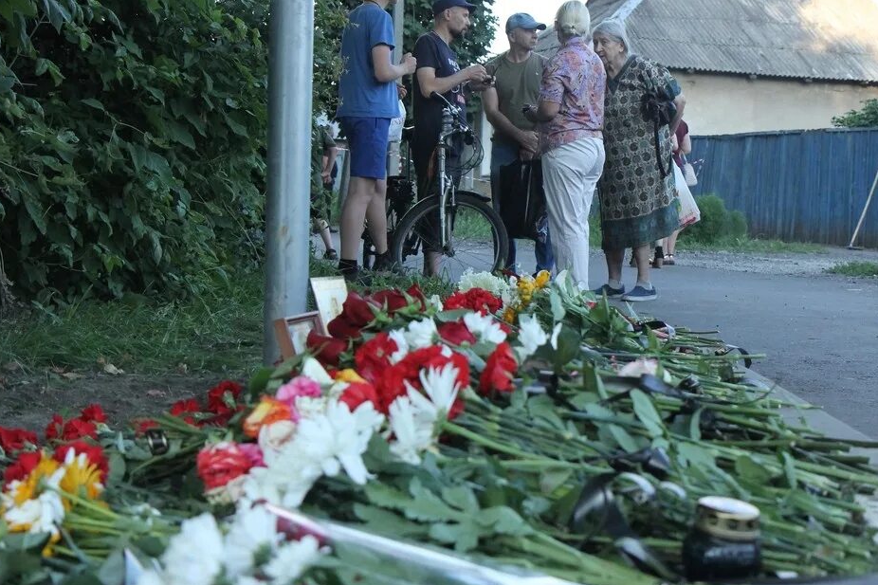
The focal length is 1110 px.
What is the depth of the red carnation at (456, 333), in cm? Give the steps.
Opposite edges: (439, 335), (473, 335)
True size: about 7.5 cm
Size in the image = 473 - 439 = 34 px
Distance from the camera = focal length * true size / size in the image = 1110 * 7.5 / 34 = 244.9 cm
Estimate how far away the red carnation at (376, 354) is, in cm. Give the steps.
Opposite edges: (358, 372), (393, 339)
True size: about 9.2 cm
Size in the image = sqrt((393 - 358)^2 + (372 - 339)^2) = 48 px
Distance from the camera = focal length * true size / size in the image = 1110 * 9.2 / 48 = 212.8 cm
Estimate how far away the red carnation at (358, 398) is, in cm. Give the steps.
Opposite edges: (339, 397), (376, 397)
True size: about 6.0 cm
Size in the image = 376 - 339 = 37 px
Distance from the camera = focal length * true size / size in the image = 1110 * 6.0 / 37 = 180.0 cm
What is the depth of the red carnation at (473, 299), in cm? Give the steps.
Opposite edges: (445, 299), (503, 305)
True size: about 16.6 cm
Size in the image = sqrt((503 - 445)^2 + (305 - 299)^2) = 58 px
Distance from the camera = focal length * true size / size in the image = 1110 * 16.6 / 58 = 317.7 cm
